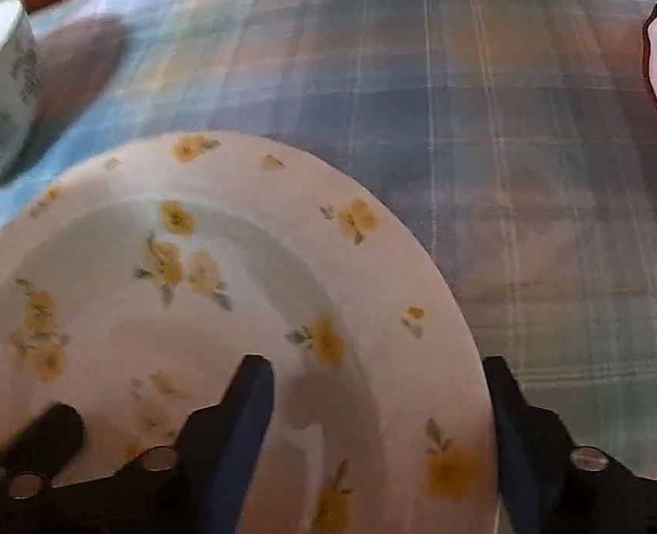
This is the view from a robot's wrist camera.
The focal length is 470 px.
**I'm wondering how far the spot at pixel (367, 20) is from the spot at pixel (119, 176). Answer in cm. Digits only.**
13.7

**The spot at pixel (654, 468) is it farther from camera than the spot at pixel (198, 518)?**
Yes

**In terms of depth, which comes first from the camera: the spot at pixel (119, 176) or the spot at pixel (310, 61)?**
spot at pixel (119, 176)

